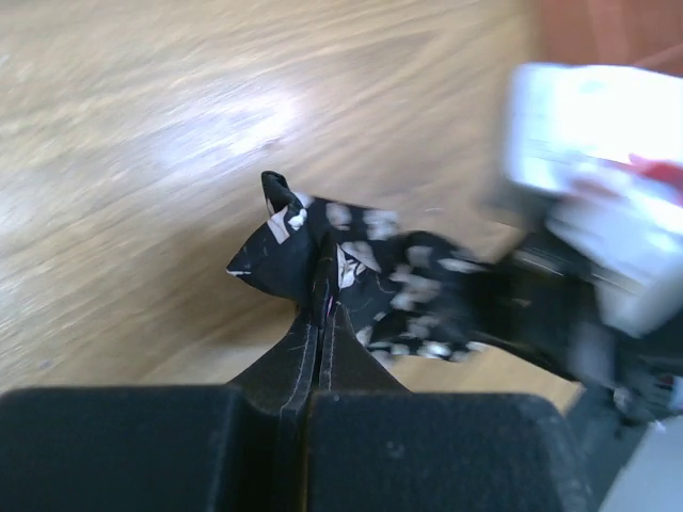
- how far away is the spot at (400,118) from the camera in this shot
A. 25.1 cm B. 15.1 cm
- A. 25.1 cm
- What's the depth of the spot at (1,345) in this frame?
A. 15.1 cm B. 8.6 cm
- A. 15.1 cm
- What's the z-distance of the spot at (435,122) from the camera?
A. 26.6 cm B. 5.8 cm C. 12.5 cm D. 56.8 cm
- A. 26.6 cm
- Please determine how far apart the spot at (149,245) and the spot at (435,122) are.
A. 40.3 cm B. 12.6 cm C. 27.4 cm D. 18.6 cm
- D. 18.6 cm
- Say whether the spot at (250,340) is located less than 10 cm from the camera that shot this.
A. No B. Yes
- A. No
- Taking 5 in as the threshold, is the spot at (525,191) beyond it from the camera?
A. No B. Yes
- A. No
